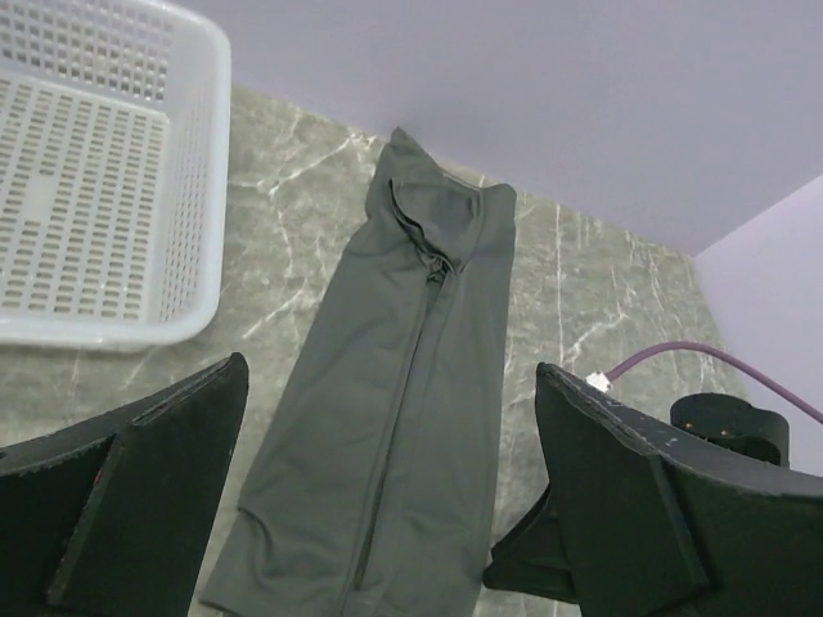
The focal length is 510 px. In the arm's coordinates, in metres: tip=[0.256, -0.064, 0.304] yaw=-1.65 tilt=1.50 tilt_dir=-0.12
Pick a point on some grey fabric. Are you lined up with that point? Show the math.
Grey fabric: pixel (364, 521)
Spot straight below the gripper: (209, 536)
Gap right in the image: about 0.120 m
Gap up in the image: about 0.025 m
Image right, in the arm's axes = (cos(yaw), sin(yaw)) = (cos(-1.65), sin(-1.65)) = (-0.079, -0.997)
Image up, in the arm's axes = (-sin(yaw), cos(yaw)) = (0.997, -0.079)
Move = gap right * image right + gap up * image up = 0.120 * (-0.079, -0.997) + 0.025 * (0.997, -0.079) = (0.015, -0.122) m
Target = tip + move = (0.256, -0.064) + (0.015, -0.122) = (0.271, -0.186) m
Length of the move = sqrt(0.015^2 + (-0.122)^2) = 0.123 m
Lined up (within 0.02 m)? 0.123 >= 0.02, so no
